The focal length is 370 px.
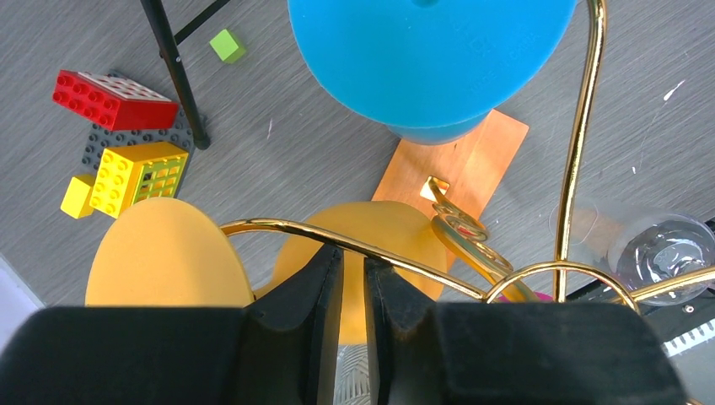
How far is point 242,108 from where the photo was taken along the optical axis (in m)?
0.435

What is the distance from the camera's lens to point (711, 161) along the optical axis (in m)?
0.399

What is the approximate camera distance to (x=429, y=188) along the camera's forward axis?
0.416 m

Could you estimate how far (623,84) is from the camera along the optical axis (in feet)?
1.284

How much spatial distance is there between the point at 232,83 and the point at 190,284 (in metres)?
0.380

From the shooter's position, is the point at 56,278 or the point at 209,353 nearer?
the point at 209,353

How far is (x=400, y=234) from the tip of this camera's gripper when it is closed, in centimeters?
4.3

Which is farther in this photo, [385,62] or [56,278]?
[56,278]

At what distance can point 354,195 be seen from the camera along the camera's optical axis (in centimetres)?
44.6

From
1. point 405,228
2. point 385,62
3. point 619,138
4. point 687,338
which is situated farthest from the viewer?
point 687,338

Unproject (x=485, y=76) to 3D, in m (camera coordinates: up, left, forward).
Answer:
(0.032, -0.032, 0.090)

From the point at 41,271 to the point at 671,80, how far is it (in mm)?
825

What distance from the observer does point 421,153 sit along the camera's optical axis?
16.08 inches

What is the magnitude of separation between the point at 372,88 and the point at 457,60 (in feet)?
0.073

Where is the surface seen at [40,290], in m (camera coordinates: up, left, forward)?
(-0.125, 0.456, 0.518)

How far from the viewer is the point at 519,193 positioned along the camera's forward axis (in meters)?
0.427

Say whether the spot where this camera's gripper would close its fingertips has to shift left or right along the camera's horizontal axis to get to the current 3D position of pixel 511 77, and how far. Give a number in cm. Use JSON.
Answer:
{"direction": "right", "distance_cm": 4.1}

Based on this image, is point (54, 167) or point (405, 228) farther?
point (54, 167)

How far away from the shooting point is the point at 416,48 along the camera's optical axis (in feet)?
0.298

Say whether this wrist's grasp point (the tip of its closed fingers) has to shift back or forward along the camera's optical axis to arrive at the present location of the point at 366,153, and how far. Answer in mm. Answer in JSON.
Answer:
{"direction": "forward", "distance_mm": 284}

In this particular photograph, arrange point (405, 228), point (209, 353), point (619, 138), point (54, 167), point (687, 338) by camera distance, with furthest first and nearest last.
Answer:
point (54, 167) > point (687, 338) > point (619, 138) > point (405, 228) > point (209, 353)

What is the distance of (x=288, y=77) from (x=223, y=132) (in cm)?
10.5

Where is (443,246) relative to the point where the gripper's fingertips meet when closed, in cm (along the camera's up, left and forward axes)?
(-0.6, -5.2, 5.8)

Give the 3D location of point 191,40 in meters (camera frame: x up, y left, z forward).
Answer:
(0.191, 0.194, 0.422)

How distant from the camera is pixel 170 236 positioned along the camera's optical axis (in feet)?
0.352

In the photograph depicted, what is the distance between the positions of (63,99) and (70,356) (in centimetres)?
41.8

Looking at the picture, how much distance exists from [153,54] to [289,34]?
0.167m
